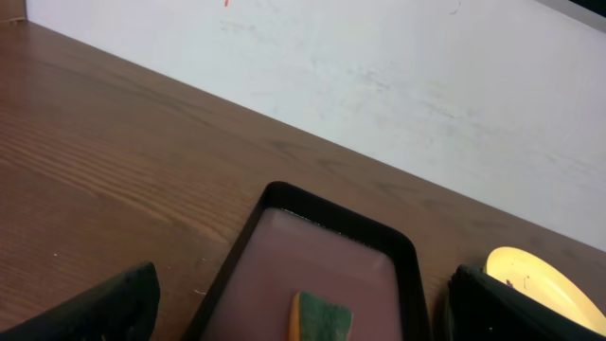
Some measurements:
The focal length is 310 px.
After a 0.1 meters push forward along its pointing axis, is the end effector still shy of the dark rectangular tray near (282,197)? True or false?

true

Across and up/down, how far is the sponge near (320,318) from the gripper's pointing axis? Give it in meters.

right: 0.013 meters, then down: 0.143 meters

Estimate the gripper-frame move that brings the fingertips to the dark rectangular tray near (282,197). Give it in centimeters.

left: 2.7 centimeters, then down: 11.9 centimeters, then forward: 24.9 centimeters

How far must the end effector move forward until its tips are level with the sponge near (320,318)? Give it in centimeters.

9.9 centimeters

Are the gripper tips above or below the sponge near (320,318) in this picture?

above

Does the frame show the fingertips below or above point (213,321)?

above

